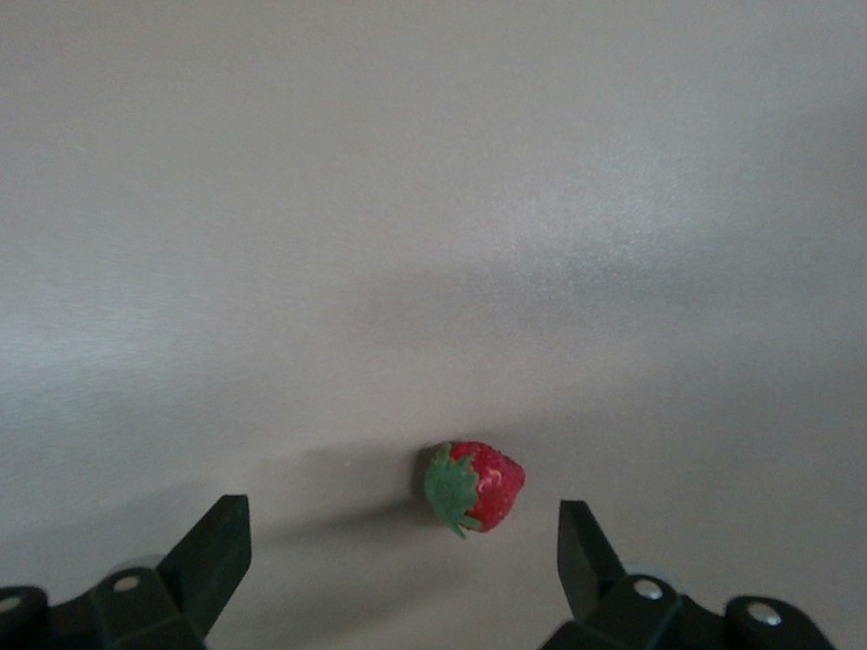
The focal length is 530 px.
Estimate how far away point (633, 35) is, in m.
0.209
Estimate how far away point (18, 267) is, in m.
0.179
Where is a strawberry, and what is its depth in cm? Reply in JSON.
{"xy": [474, 481], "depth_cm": 18.1}
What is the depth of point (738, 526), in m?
0.219
